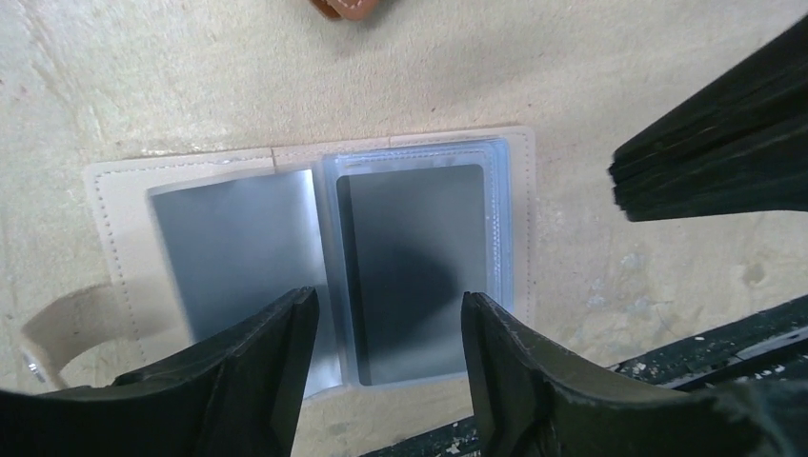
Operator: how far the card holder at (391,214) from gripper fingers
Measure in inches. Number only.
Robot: 1.2
